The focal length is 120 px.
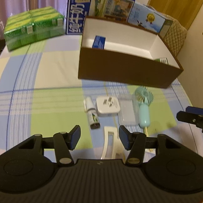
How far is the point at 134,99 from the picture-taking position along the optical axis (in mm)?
335

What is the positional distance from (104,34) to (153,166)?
513 millimetres

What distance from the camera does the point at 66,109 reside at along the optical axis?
0.291m

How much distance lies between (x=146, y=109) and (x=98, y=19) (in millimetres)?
382

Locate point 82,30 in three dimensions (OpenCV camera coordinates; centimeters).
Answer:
(-8.8, -32.3, 45.5)

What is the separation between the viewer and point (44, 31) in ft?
1.236

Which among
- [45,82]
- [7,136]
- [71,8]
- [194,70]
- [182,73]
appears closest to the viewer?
[7,136]

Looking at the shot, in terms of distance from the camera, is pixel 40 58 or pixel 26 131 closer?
pixel 26 131

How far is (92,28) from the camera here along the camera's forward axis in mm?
416

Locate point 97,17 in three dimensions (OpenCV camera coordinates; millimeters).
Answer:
(-15, -332, 373)

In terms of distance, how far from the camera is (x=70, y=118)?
0.282m

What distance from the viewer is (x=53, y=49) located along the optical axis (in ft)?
1.283

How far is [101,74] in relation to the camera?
1.095ft

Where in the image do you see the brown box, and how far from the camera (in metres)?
(128, 73), 0.333 metres

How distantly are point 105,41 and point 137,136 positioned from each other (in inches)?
19.19

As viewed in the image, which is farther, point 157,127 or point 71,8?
point 71,8

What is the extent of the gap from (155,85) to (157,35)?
26.3 cm

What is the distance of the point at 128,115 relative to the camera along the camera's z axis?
1.046 ft
